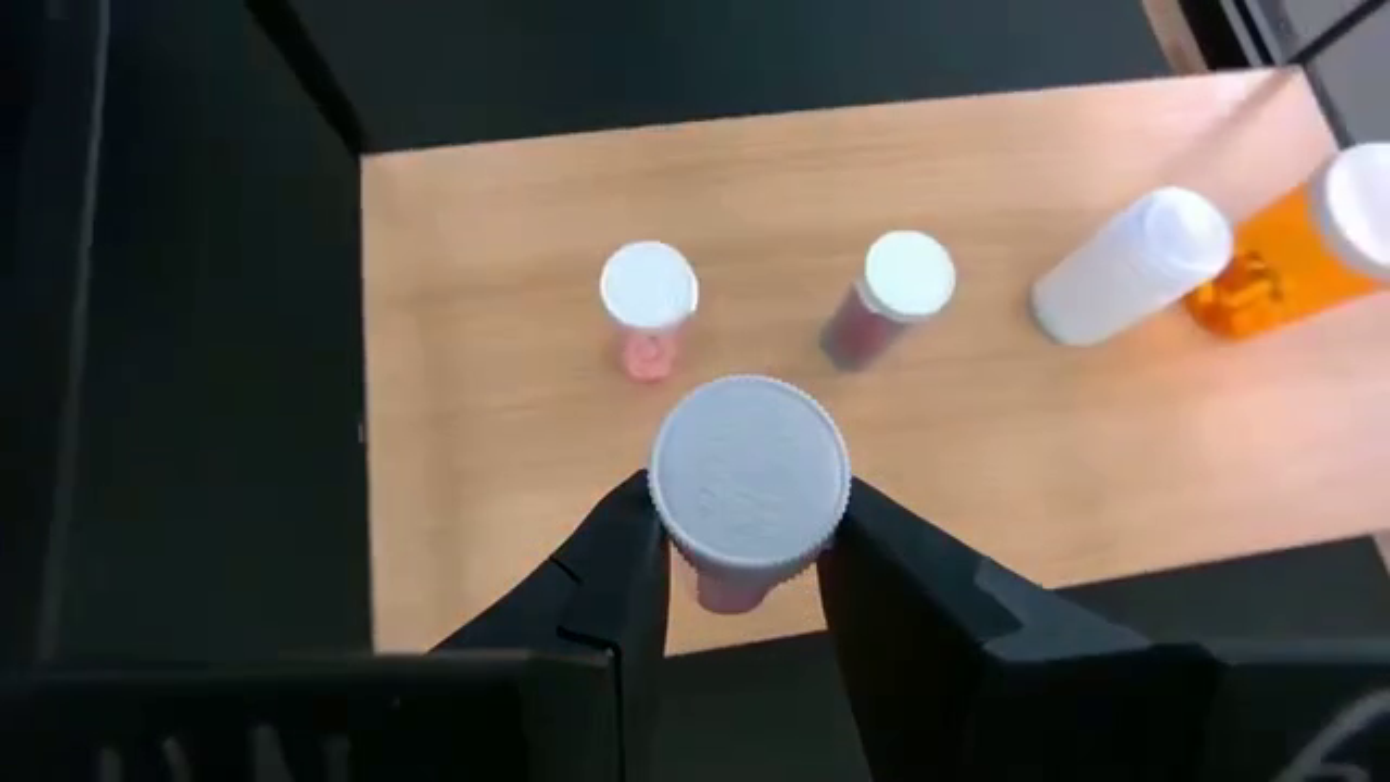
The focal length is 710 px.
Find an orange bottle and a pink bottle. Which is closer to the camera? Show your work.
Orange bottle: at (1310, 261), depth: about 22.1 cm
Pink bottle: at (648, 285), depth: about 19.2 cm
Depths: 19.2 < 22.1
Answer: pink bottle
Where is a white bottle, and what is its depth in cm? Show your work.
Location: (1156, 253)
Edge pixels: (1104, 228), (1158, 310)
Apparent span = sqrt((1158 - 1104)^2 + (310 - 228)^2) = 98 px
True span: about 3.1 cm
Depth = focal length * true span / apparent span = 710 * 3.1 / 98 = 22.5 cm
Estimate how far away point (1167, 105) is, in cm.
29.7
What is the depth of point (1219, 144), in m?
0.293
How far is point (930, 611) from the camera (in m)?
0.066
